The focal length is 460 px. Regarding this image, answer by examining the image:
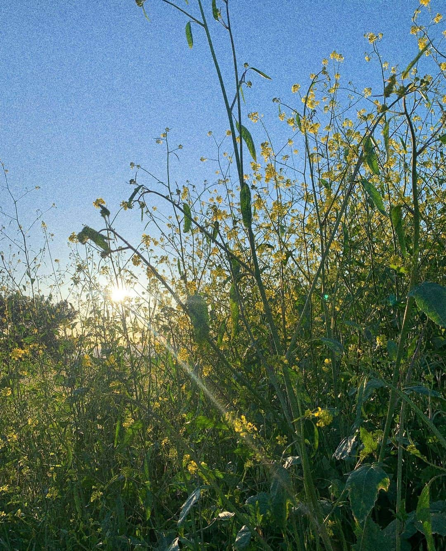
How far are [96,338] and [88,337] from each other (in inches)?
2.2

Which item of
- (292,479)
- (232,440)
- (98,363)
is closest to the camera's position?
(292,479)

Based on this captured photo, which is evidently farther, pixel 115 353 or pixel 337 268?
pixel 115 353

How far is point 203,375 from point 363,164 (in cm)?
120

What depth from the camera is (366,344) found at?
209 centimetres

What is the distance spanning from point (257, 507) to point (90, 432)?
1.40 metres

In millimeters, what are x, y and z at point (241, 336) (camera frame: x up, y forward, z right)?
(-324, 2422, 97)

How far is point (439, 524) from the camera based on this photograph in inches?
42.1

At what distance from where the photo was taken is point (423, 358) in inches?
73.0

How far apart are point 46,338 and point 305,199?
9566mm

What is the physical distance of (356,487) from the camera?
2.82 feet

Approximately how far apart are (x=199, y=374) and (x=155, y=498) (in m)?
0.58

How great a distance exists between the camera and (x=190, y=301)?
1.07 m

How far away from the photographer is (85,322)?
3.18 meters

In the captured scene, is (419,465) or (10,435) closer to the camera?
(419,465)

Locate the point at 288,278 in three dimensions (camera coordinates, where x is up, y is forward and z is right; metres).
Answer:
(-0.02, 2.45, 0.35)

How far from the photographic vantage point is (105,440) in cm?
252

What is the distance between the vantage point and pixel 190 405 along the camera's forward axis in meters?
2.19

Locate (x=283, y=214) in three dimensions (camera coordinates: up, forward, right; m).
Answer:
(0.28, 2.13, 0.28)

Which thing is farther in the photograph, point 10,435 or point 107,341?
point 107,341

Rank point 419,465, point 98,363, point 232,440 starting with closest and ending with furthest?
point 419,465, point 232,440, point 98,363

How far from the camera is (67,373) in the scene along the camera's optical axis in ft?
9.39

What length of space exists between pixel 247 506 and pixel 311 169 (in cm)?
127
